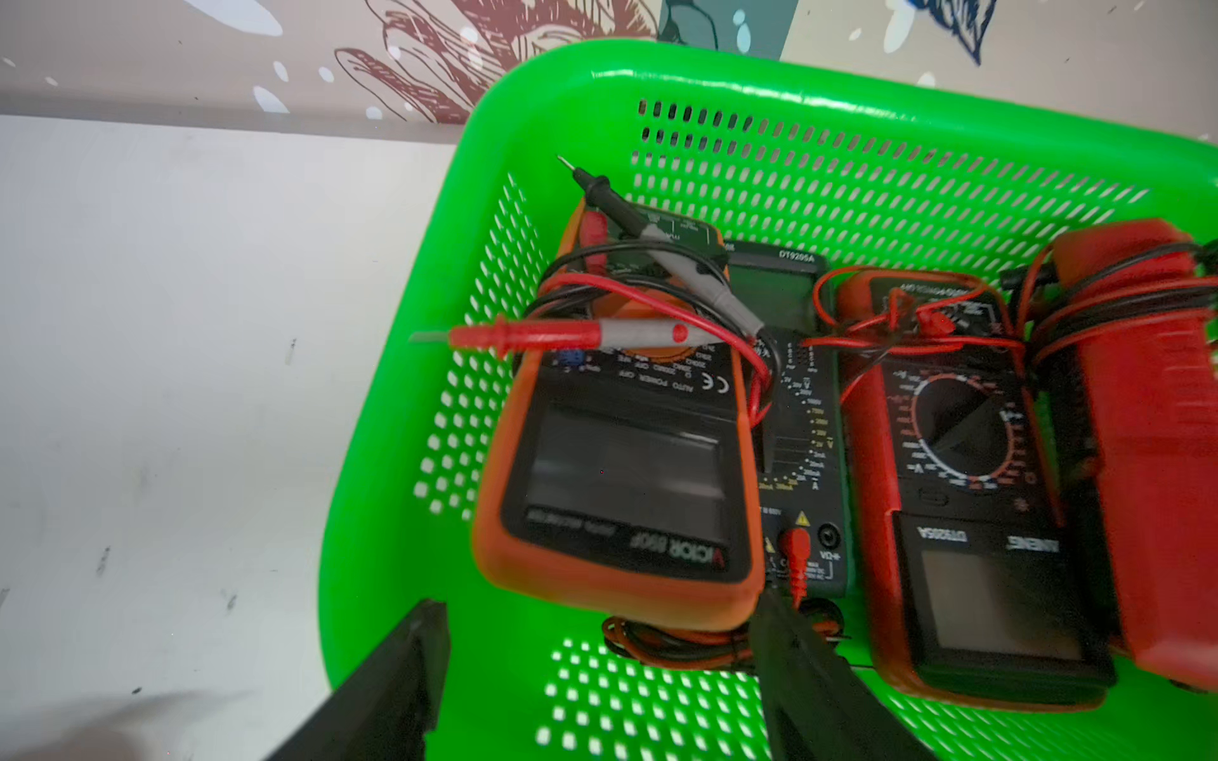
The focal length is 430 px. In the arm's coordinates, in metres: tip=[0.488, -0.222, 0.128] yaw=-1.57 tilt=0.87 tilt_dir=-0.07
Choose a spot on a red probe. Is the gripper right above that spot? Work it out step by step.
Red probe: pixel (527, 337)
Spot straight below the gripper: (596, 605)
Gap right in the image ~ -0.021 m
Gap up in the image ~ 0.069 m
Image right, in the arm's axes = (cos(yaw), sin(yaw)) = (cos(-1.57), sin(-1.57)) = (0.001, -1.000)
Image up, in the arm's axes = (-sin(yaw), cos(yaw)) = (1.000, 0.001)
Move = gap right * image right + gap up * image up = -0.021 * (0.001, -1.000) + 0.069 * (1.000, 0.001) = (0.069, 0.021) m
New position = tip + move = (0.488, -0.222) + (0.069, 0.021) = (0.557, -0.201) m
Distance to move = sqrt(0.069**2 + 0.021**2) = 0.072 m
Lined up (within 0.02 m)? 0.072 >= 0.02, so no
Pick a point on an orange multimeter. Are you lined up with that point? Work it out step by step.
Orange multimeter: pixel (626, 474)
Spot straight below the gripper: (596, 605)
Gap right in the image ~ 0.009 m
Gap up in the image ~ 0.033 m
Image right, in the arm's axes = (cos(yaw), sin(yaw)) = (cos(-1.57), sin(-1.57)) = (0.001, -1.000)
Image up, in the arm's axes = (-sin(yaw), cos(yaw)) = (1.000, 0.001)
Move = gap right * image right + gap up * image up = 0.009 * (0.001, -1.000) + 0.033 * (1.000, 0.001) = (0.033, -0.009) m
New position = tip + move = (0.488, -0.222) + (0.033, -0.009) = (0.521, -0.231) m
Distance to move = sqrt(0.033**2 + (-0.009)**2) = 0.034 m
Lined up (within 0.02 m)? 0.034 >= 0.02, so no
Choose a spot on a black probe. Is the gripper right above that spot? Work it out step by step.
Black probe: pixel (648, 231)
Spot straight below the gripper: (596, 605)
Gap right in the image ~ 0.021 m
Gap up in the image ~ 0.123 m
Image right, in the arm's axes = (cos(yaw), sin(yaw)) = (cos(-1.57), sin(-1.57)) = (0.001, -1.000)
Image up, in the arm's axes = (-sin(yaw), cos(yaw)) = (1.000, 0.001)
Move = gap right * image right + gap up * image up = 0.021 * (0.001, -1.000) + 0.123 * (1.000, 0.001) = (0.123, -0.021) m
New position = tip + move = (0.488, -0.222) + (0.123, -0.021) = (0.611, -0.243) m
Distance to move = sqrt(0.123**2 + (-0.021)**2) = 0.125 m
Lined up (within 0.02 m)? 0.125 >= 0.02, so no
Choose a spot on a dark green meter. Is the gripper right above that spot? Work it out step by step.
Dark green meter: pixel (801, 422)
Spot straight below the gripper: (596, 605)
Gap right in the image ~ 0.102 m
Gap up in the image ~ 0.067 m
Image right, in the arm's axes = (cos(yaw), sin(yaw)) = (cos(-1.57), sin(-1.57)) = (0.001, -1.000)
Image up, in the arm's axes = (-sin(yaw), cos(yaw)) = (1.000, 0.001)
Move = gap right * image right + gap up * image up = 0.102 * (0.001, -1.000) + 0.067 * (1.000, 0.001) = (0.067, -0.102) m
New position = tip + move = (0.488, -0.222) + (0.067, -0.102) = (0.555, -0.324) m
Distance to move = sqrt(0.067**2 + (-0.102)**2) = 0.122 m
Lined up (within 0.02 m)? 0.122 >= 0.02, so no
